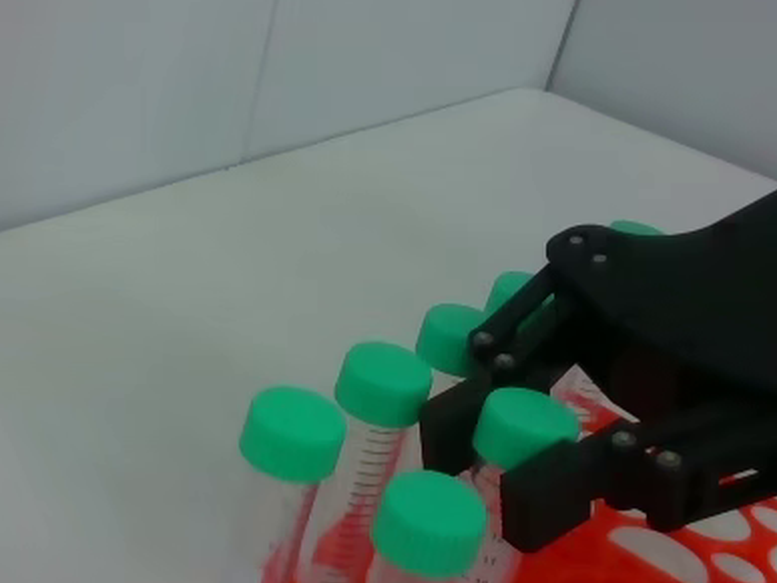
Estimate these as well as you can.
Looking at the cap, how wide is it? [centimetres] Just the number.
2.0
